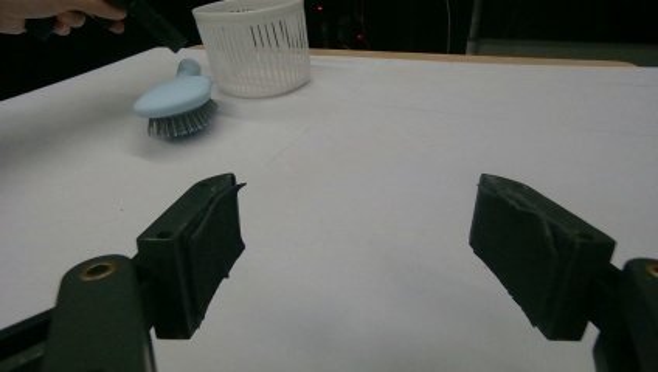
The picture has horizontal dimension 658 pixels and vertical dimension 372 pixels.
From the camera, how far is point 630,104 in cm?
30.0

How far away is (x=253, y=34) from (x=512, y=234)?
1.109 feet

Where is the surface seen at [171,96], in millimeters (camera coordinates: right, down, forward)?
(-140, -80, 300)

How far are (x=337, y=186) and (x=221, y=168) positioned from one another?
4.03 inches

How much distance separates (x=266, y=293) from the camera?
0.573 feet

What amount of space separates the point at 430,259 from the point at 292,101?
10.11 inches

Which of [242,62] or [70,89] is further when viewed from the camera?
[70,89]

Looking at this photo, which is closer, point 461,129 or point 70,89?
point 461,129

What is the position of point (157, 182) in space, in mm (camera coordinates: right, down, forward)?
(-138, -3, 271)

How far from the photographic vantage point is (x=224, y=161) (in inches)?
11.29

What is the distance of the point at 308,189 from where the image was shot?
0.243m

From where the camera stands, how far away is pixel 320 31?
6.195 feet

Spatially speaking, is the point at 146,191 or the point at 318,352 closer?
the point at 318,352

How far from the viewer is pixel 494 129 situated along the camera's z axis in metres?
0.286

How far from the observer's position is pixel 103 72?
0.568 m

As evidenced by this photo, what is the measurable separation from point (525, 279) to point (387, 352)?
0.084 metres

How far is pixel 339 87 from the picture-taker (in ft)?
1.312

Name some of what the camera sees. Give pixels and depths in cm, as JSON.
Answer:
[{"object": "brush", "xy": [174, 96], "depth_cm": 29.9}]
